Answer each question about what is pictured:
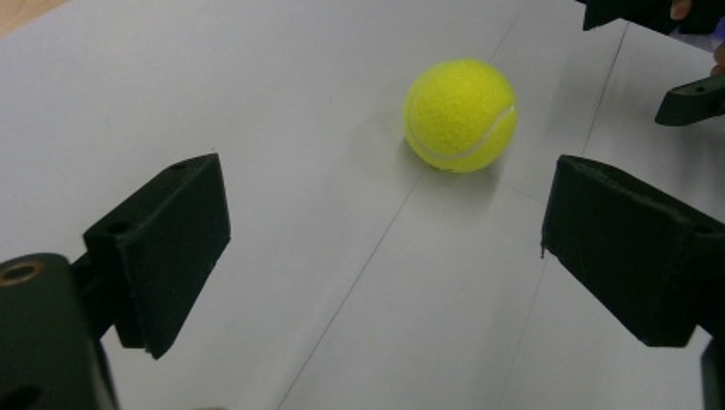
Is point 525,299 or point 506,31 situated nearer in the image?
point 525,299

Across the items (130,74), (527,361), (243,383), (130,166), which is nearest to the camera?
(243,383)

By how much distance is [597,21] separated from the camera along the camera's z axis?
241 millimetres

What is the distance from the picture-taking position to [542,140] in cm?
27.2

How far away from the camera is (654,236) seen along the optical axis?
0.06 meters

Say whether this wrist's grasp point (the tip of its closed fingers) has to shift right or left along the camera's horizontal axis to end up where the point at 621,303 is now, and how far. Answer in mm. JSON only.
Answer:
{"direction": "right", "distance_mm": 46}

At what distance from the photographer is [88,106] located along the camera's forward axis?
0.23 meters

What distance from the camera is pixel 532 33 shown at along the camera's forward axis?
1.101ft

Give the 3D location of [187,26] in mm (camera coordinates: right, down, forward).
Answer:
(-134, -136, 280)

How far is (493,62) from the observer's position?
1.011ft

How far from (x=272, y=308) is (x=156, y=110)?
0.15 m

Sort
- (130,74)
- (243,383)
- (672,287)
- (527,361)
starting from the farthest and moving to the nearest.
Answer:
(130,74)
(527,361)
(243,383)
(672,287)

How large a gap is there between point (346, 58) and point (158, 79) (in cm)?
13.4

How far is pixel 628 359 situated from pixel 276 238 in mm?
204

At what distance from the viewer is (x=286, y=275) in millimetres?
198

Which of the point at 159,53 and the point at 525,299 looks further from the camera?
the point at 159,53

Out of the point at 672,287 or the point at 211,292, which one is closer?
the point at 672,287

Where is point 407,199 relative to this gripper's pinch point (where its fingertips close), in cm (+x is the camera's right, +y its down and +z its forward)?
(2.3, 0.1, 12.4)

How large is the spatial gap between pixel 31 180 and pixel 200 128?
0.306ft

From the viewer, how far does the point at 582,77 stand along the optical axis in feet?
1.03

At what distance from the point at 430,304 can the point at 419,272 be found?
1.9cm

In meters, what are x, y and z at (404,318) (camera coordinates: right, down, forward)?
(0.022, 0.060, 0.196)

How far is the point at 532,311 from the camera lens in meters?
0.21

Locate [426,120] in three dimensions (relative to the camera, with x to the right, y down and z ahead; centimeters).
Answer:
(3.5, -4.7, 20.3)

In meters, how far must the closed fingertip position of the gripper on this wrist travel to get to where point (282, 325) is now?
0.11

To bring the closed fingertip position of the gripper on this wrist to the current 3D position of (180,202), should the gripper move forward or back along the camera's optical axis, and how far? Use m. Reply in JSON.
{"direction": "back", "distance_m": 0.031}

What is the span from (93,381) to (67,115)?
9.84 inches
